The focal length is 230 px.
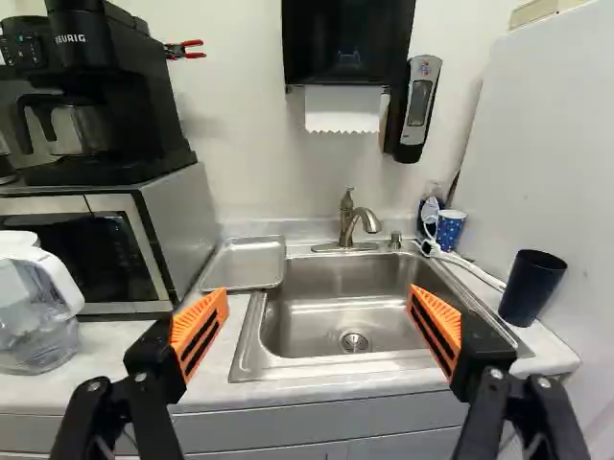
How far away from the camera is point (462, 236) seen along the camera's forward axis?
2.696ft

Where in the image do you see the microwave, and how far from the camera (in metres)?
(101, 251), 0.469 metres

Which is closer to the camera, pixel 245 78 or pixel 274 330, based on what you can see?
pixel 274 330

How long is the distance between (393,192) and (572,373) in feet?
2.271

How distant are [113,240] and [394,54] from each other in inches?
29.20

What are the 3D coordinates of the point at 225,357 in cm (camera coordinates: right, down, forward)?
(-18.8, 24.8, 47.5)

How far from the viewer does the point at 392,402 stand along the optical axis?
0.451m

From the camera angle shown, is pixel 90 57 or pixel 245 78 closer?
pixel 90 57

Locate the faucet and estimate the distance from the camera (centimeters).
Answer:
(352, 220), 76.2 centimeters

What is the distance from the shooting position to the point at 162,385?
107mm

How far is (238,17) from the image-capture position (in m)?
0.631

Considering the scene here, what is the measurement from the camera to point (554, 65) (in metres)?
0.493

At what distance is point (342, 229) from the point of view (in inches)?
32.78

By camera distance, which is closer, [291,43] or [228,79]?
[291,43]

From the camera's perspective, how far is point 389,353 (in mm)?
481

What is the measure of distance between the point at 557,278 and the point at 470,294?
0.671 ft

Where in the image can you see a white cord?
(470, 266)

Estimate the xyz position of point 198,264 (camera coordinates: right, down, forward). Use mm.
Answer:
(-355, 79, 688)

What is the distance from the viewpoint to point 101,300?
1.709 ft

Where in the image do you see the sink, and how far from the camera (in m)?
(335, 359), 0.468 m

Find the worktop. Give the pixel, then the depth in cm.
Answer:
(393,386), 43.0 cm

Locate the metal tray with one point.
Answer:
(247, 264)

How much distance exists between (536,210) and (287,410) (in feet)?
2.384
